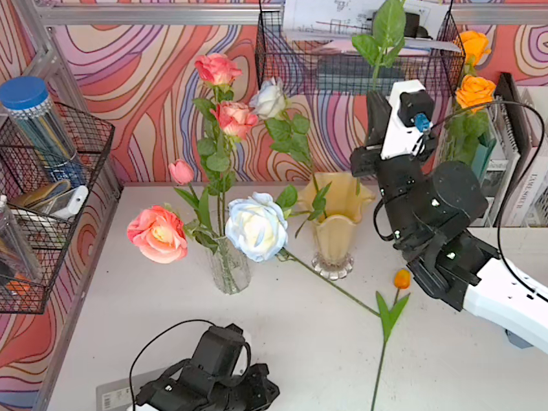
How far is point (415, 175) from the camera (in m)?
0.569
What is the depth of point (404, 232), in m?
0.555
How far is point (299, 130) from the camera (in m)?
0.850
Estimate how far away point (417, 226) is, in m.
0.547
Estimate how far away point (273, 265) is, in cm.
106.5
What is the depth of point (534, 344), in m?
0.510
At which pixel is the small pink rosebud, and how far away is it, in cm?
(183, 173), 82.1 cm
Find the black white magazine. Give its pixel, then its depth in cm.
(512, 111), 94.1 cm
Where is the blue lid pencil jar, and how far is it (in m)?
(29, 102), 0.708 m
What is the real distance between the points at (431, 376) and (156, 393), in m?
0.524
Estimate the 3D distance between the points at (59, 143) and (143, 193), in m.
0.482
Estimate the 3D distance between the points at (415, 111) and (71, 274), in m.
0.896
